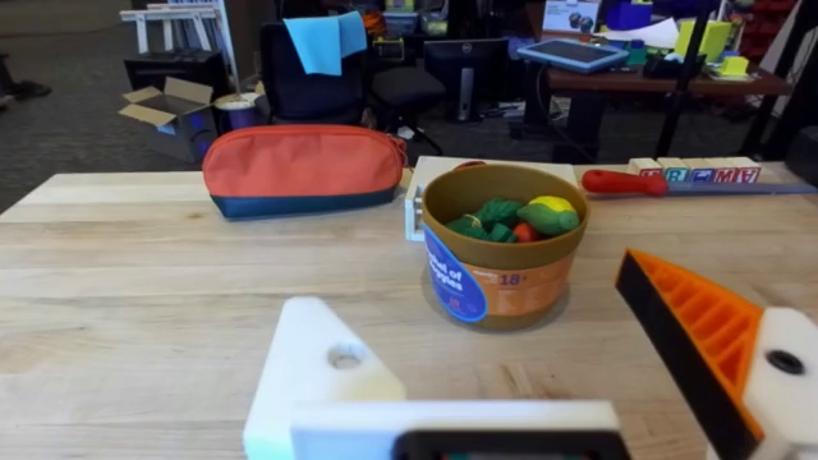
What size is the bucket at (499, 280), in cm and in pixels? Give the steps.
Actual size: about 15.7 cm
Edge pixels: (505, 165), (505, 329)
Size in pixels = 329 - 165 = 164 px
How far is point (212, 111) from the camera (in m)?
2.999
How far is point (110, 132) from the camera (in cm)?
345.9
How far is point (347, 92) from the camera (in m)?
2.158
